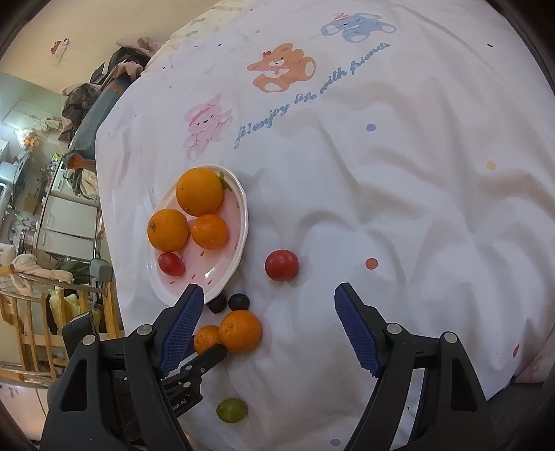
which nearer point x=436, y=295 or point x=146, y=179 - point x=436, y=295
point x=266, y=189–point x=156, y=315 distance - 25.4 cm
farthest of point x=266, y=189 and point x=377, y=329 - point x=266, y=189
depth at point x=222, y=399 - 18.8 cm
